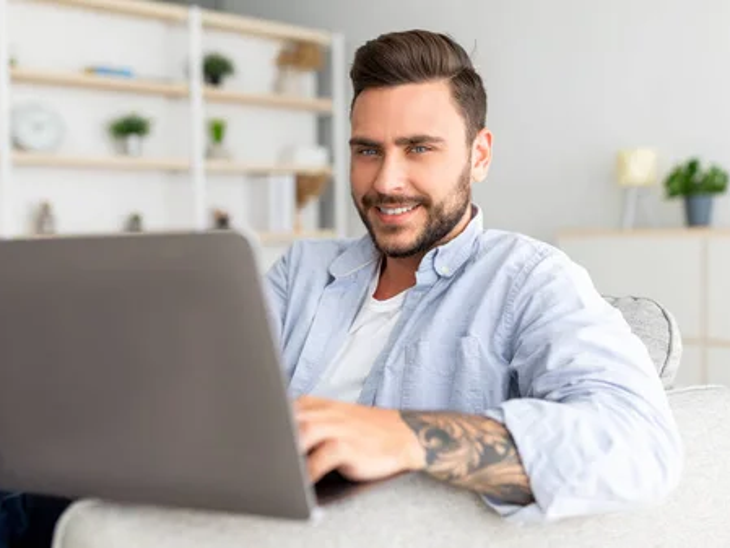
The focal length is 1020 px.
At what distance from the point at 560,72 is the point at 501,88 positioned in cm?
40

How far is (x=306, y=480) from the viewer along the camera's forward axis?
2.92ft

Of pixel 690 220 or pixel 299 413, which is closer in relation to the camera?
pixel 299 413

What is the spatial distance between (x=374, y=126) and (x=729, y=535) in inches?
31.2

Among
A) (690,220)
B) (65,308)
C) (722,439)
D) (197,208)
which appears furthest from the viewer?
(197,208)

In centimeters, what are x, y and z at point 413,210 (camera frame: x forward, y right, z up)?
(164, 8, 10)

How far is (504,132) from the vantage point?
5.76 m

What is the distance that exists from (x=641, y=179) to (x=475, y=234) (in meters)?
3.44

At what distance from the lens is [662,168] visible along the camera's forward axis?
5087 millimetres

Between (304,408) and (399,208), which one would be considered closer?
(304,408)

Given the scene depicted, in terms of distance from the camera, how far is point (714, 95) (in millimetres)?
4863

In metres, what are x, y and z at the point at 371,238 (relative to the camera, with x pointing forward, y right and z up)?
(1.79, 0.01, 0.06)

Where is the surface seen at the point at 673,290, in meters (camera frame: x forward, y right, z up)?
(4.50, 1.36, -0.07)

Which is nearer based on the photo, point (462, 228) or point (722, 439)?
point (722, 439)

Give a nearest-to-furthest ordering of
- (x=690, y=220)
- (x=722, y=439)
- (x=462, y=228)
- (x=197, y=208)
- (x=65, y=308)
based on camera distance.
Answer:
(x=65, y=308)
(x=722, y=439)
(x=462, y=228)
(x=690, y=220)
(x=197, y=208)

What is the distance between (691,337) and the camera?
448 centimetres

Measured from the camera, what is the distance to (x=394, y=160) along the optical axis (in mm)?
1606

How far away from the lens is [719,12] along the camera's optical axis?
4836 millimetres

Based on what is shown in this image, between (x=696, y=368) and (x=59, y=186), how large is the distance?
3481 mm

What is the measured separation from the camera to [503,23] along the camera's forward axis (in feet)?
19.0

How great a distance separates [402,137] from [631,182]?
11.5 feet

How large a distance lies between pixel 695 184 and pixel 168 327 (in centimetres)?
419

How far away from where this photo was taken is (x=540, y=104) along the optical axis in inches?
220
